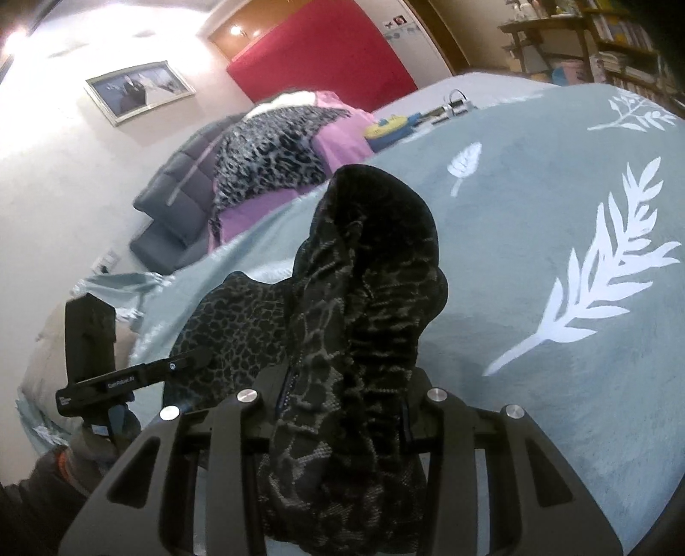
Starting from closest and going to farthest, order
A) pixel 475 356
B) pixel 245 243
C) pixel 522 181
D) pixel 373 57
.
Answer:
1. pixel 475 356
2. pixel 522 181
3. pixel 245 243
4. pixel 373 57

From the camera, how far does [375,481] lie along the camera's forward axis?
6.2cm

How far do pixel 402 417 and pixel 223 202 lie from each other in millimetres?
1026

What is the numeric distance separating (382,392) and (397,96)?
3.21 metres

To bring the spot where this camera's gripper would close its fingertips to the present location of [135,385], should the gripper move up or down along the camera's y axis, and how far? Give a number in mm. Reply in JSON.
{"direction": "down", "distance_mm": 50}

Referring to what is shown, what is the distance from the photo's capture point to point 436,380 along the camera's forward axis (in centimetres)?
17.0

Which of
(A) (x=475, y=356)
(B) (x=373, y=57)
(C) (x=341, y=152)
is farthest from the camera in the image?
(B) (x=373, y=57)

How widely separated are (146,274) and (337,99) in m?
1.85

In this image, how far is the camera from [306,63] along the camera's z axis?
2271 millimetres

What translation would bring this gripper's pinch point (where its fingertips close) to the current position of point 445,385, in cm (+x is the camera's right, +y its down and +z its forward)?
(7.3, 3.7, 3.5)

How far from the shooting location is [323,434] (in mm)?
63

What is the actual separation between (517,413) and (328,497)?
2.53 inches

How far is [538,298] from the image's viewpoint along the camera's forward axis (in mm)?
156

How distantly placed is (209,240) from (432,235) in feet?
4.38

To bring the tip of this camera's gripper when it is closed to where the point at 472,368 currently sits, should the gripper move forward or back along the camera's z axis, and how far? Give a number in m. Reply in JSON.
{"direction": "forward", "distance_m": 0.031}

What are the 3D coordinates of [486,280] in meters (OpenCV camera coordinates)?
(0.123, 0.000, 0.196)

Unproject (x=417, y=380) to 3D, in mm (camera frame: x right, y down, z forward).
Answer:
(28, 37, 89)

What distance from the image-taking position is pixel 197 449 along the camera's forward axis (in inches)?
2.56

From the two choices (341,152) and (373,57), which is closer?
(341,152)

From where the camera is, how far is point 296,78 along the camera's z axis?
2.42m

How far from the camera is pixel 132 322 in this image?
73.1cm

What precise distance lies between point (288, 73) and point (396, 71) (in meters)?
1.26

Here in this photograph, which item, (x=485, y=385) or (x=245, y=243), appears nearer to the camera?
(x=485, y=385)

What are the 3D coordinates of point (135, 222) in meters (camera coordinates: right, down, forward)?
(-1.154, -0.330, 1.138)

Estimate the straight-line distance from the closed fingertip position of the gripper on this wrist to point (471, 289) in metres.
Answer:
0.13

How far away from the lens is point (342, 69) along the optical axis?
2.26 metres

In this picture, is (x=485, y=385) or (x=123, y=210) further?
(x=123, y=210)
